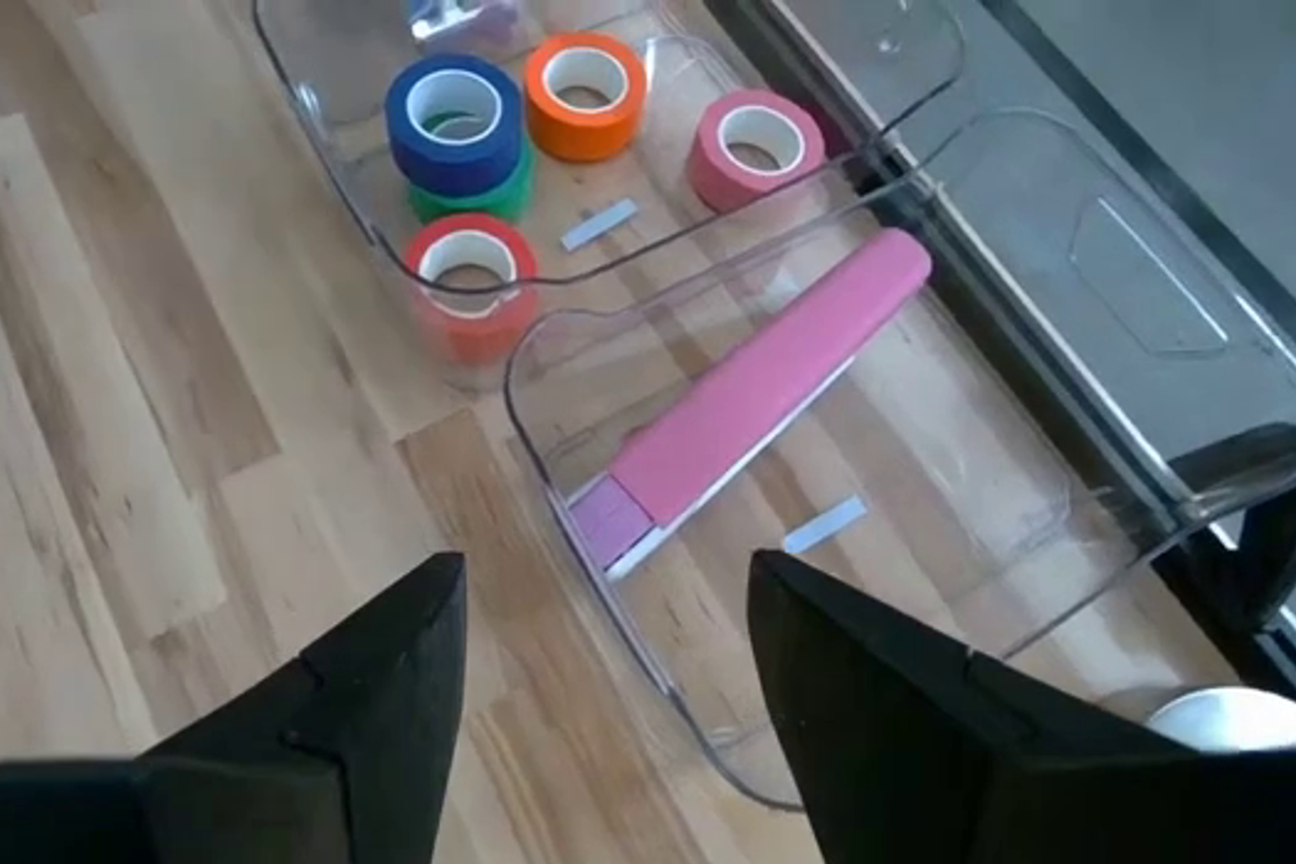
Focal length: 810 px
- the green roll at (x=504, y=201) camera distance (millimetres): 380
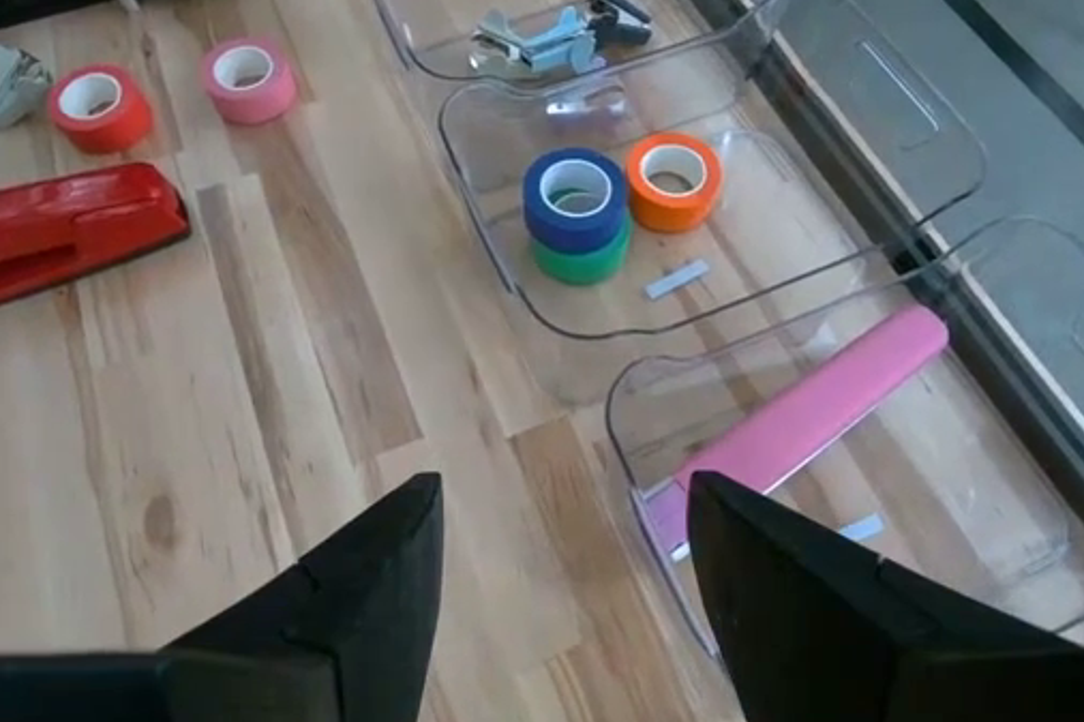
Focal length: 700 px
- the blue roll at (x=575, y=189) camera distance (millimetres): 421
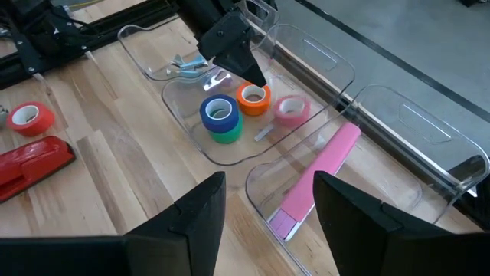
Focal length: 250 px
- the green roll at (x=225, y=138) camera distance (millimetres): 413
